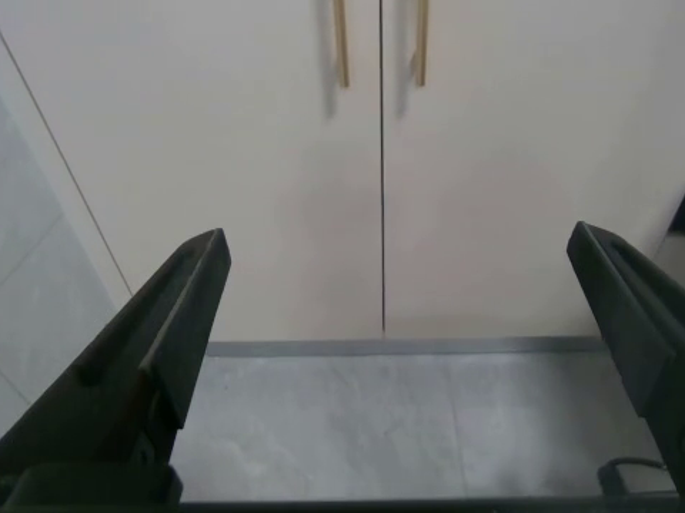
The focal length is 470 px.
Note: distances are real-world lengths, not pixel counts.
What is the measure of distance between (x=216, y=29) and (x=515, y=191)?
0.410 m

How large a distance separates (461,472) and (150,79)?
71.1 centimetres

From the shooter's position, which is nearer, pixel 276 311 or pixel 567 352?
pixel 276 311

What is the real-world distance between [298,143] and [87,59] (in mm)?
241

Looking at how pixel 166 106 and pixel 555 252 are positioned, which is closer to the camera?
pixel 166 106

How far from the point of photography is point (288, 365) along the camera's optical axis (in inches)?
35.63

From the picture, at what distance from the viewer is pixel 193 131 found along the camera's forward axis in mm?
557

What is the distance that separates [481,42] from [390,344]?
576 mm

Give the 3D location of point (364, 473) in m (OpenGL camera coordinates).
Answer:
(0.036, -0.354, -0.738)

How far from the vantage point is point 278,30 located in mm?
480

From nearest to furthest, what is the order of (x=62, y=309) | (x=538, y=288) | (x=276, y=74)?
(x=276, y=74) → (x=62, y=309) → (x=538, y=288)

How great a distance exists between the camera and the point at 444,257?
0.680 metres

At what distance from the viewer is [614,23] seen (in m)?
0.462

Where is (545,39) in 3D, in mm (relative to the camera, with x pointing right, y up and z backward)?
(217, 232, -476)

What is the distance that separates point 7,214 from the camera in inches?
21.42

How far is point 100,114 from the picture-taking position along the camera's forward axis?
1.790ft

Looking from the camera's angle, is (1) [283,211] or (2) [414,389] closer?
(1) [283,211]

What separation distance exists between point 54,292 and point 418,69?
538 millimetres

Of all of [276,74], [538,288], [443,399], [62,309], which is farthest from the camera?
[443,399]

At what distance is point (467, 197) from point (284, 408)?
50.3 cm

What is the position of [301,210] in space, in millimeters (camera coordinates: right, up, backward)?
(-54, 63, -629)

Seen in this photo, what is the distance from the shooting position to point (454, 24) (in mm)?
471

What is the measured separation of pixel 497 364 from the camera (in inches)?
34.52
